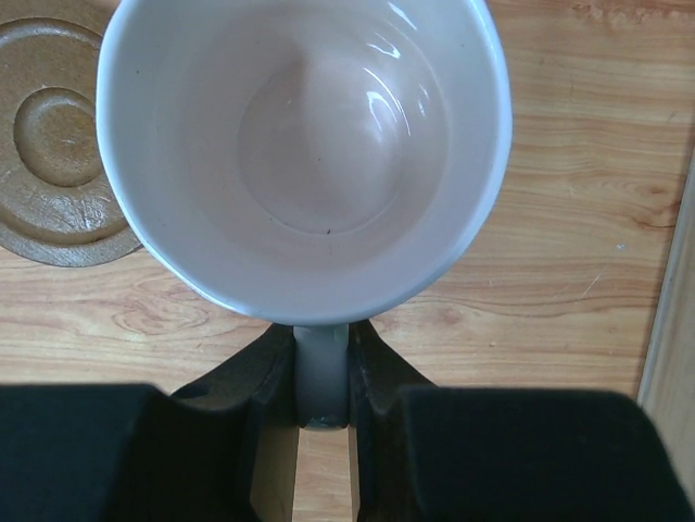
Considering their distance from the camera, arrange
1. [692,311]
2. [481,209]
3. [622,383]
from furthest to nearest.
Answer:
[622,383]
[692,311]
[481,209]

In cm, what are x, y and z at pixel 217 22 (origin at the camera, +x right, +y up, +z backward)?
(-3.2, 5.9, -10.4)

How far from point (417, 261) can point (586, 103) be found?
13.7 centimetres

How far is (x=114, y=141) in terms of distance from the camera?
0.089 m

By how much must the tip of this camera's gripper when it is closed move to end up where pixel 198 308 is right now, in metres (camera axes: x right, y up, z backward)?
(-0.063, -0.004, -0.051)

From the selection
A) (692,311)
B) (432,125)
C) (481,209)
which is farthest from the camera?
(692,311)

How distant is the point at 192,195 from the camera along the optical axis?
0.354ft

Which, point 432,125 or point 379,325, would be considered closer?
point 432,125

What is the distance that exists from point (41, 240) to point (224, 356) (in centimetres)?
9.5

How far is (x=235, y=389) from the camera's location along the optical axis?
7.4 centimetres

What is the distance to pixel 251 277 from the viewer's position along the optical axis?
0.101 meters

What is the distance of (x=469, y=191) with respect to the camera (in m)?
0.093

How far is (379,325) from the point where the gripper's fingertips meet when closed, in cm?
5.8

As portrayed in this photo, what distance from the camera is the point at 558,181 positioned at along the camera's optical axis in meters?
0.185

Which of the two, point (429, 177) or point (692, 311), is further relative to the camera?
point (692, 311)

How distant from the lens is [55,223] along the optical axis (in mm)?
183

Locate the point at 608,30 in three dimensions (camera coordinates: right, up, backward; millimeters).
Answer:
(109, 94, -172)

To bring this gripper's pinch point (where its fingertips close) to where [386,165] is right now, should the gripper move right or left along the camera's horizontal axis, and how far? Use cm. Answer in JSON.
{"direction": "right", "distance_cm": 1.9}

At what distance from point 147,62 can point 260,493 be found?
0.301ft

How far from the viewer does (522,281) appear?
0.195 meters

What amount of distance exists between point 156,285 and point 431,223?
14.6 cm

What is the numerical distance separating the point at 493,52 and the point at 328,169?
5.9 centimetres

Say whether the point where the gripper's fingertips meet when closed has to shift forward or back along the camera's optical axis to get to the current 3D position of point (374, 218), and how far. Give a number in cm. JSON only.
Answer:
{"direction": "back", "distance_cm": 1.9}

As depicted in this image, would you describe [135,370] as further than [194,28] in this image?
Yes

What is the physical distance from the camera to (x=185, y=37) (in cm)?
10.1

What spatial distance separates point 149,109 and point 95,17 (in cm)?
10.3

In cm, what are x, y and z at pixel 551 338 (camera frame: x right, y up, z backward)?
(9.9, -3.8, -20.1)
